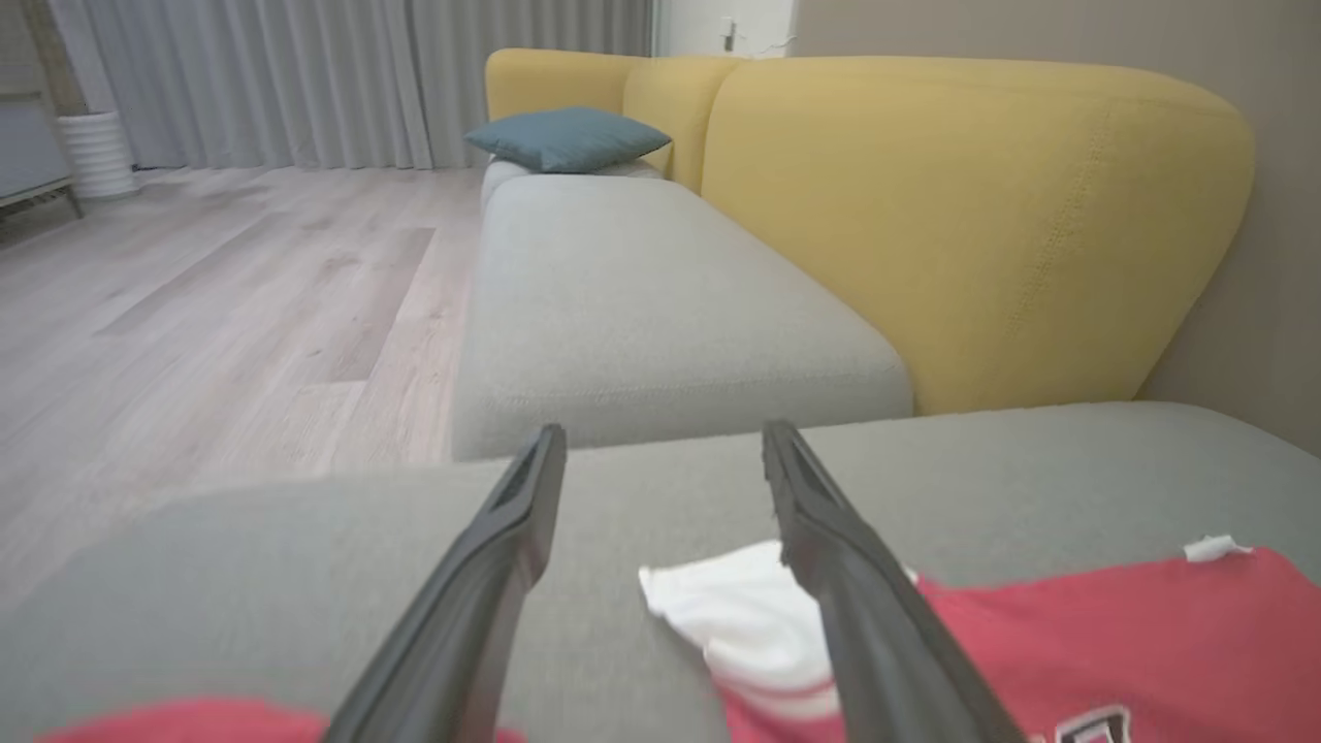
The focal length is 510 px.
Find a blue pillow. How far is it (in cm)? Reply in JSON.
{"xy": [566, 137], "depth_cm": 145.0}
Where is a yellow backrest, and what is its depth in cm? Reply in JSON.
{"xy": [970, 207], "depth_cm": 58.7}
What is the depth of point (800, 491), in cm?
8.6
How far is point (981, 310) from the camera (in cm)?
58.7
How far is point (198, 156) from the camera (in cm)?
281.9
